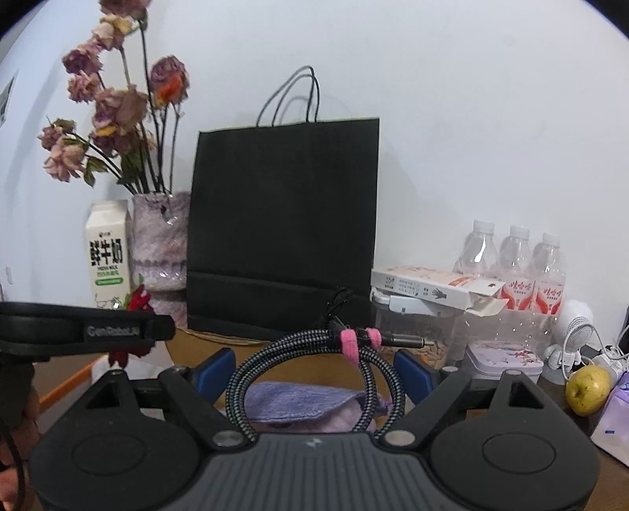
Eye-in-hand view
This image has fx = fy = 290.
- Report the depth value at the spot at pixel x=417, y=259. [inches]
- 16.7 inches
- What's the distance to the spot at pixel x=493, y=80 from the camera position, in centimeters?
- 32.0 centimeters
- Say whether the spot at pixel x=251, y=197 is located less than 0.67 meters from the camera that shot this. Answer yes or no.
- Yes
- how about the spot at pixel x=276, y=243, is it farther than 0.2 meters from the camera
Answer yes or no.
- Yes
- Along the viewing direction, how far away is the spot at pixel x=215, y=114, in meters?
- 0.440 meters
